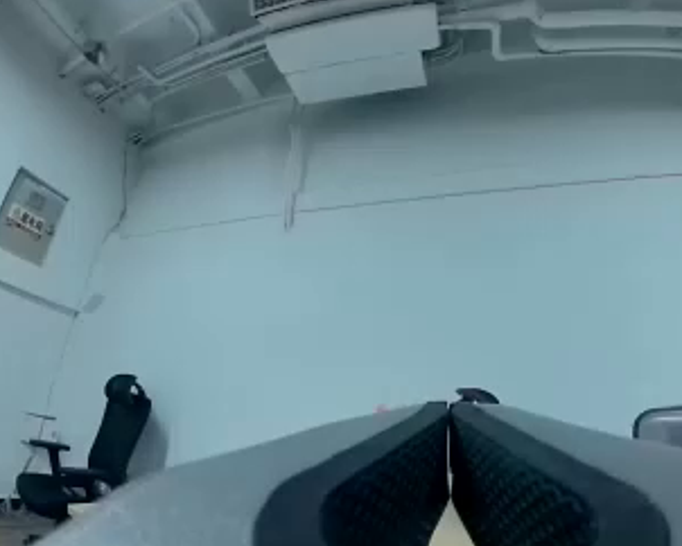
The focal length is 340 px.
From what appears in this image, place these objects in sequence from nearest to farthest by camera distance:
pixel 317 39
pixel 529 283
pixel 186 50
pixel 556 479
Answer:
pixel 556 479 → pixel 529 283 → pixel 317 39 → pixel 186 50

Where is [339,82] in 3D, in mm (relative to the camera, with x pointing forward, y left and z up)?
(1947, 55, 1166)

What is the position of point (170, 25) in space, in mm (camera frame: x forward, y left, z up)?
(2123, 1350, 1709)

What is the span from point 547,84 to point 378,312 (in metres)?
1.793

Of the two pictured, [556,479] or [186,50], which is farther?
[186,50]

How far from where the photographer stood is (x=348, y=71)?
1.855 metres

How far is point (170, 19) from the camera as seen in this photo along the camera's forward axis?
207.2 centimetres

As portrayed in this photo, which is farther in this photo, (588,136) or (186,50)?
(186,50)

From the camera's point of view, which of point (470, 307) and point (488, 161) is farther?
point (488, 161)

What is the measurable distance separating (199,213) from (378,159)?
4.460ft

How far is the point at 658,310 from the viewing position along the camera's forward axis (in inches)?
43.18

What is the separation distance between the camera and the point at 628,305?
3.833 feet

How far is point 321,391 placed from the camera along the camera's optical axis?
1.669 meters

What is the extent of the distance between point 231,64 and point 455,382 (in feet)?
8.162

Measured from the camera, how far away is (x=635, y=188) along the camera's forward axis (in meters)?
1.290

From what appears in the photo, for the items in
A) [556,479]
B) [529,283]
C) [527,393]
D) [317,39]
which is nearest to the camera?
[556,479]

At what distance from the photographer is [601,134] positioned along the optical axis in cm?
145.6

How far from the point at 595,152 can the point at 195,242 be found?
102.47 inches

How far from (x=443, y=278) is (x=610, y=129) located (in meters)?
1.347

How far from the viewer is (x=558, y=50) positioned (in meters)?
1.297

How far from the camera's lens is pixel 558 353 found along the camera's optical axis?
1259mm

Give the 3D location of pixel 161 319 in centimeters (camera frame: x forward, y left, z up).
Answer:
(228.8, 119.5, -31.5)

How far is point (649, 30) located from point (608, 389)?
76.99 inches
